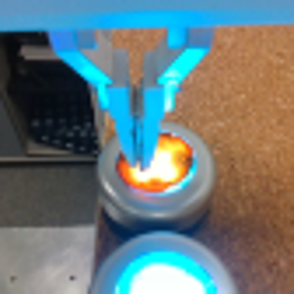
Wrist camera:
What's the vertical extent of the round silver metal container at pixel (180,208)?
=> roughly 37 mm
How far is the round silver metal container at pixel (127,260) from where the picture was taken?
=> roughly 165 mm
